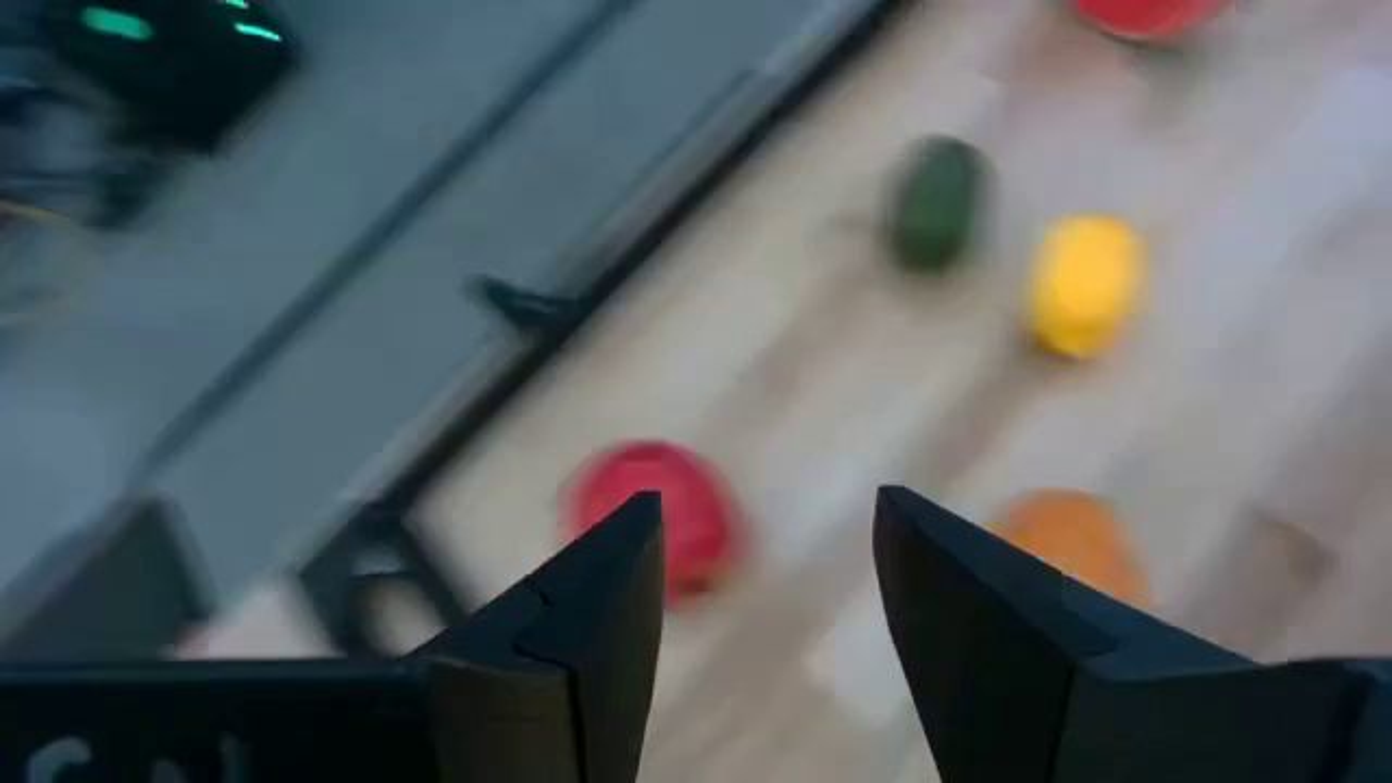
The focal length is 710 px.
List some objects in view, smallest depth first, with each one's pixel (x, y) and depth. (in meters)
- orange round object: [1071, 531]; 0.272 m
- red round object: [701, 525]; 0.312 m
- yellow toy object: [1088, 279]; 0.317 m
- dark green oval object: [936, 203]; 0.356 m
- black electronic device: [183, 72]; 2.172 m

